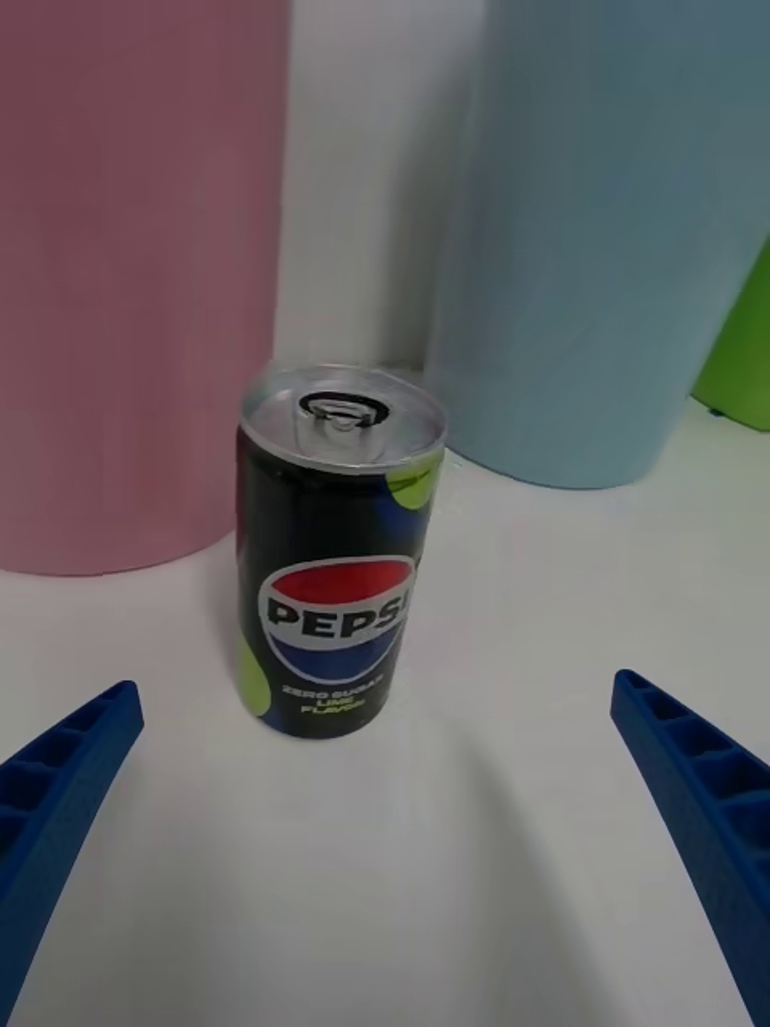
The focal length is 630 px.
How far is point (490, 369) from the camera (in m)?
0.317
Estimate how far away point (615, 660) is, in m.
0.240
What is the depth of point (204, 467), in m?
0.242
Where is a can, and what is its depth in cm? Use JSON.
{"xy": [336, 554], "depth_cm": 15.1}
